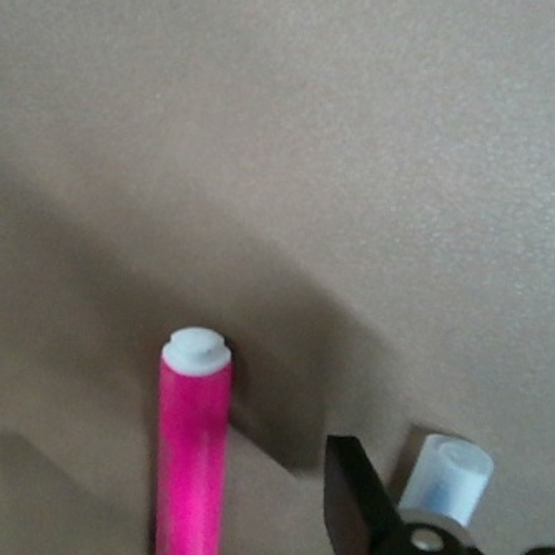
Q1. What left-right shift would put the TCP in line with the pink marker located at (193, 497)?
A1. 1.1 cm to the right

